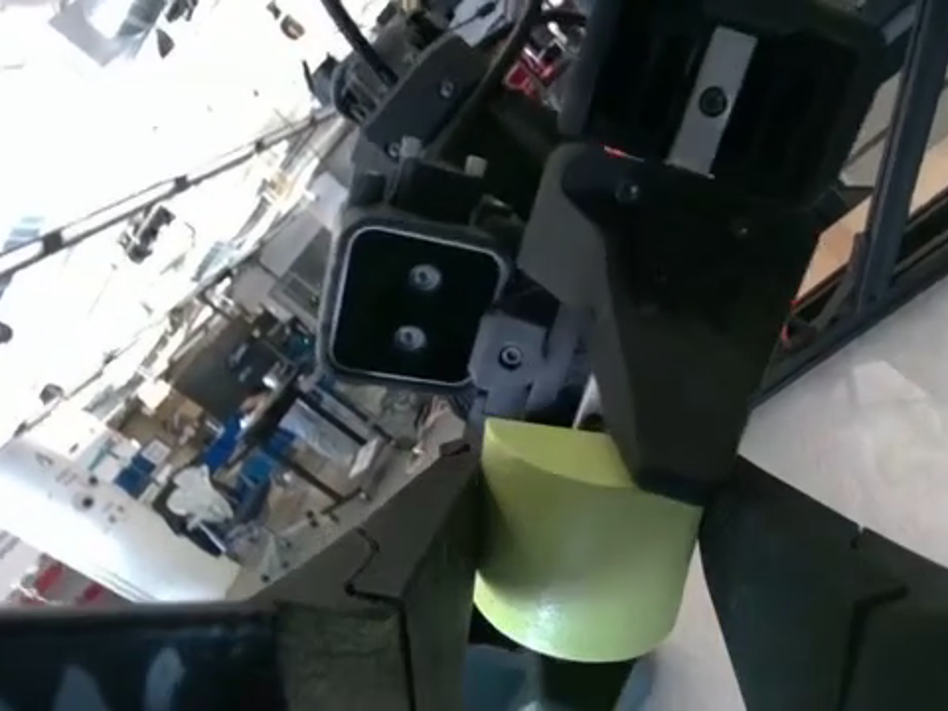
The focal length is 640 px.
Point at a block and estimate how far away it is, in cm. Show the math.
Location: (573, 544)
Opposite edges: (567, 660), (599, 434)
Span in the image = √((599 - 567)² + (660 - 434)²) = 228 px
True span ≈ 3.7 cm
Distance from the camera = focal length × true span / span in the image = 640 × 3.7 / 228 = 10.4 cm
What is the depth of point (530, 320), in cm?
17.1
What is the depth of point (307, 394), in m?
4.649
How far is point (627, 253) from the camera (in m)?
0.125
